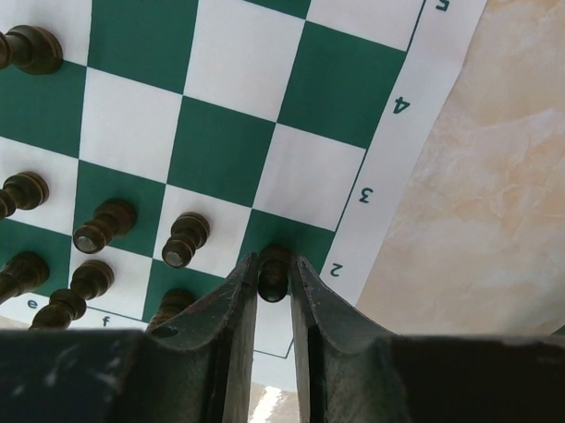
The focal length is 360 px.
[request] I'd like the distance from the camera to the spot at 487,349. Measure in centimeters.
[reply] Looks like 3.3 cm.
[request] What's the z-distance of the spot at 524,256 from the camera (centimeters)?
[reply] Roughly 15.8 cm.
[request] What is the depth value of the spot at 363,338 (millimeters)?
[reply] Somewhere near 69 mm.
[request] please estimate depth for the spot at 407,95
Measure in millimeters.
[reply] Looks like 134 mm.
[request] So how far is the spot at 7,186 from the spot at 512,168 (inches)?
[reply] Roughly 7.9 in.
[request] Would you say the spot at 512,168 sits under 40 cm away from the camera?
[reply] Yes.
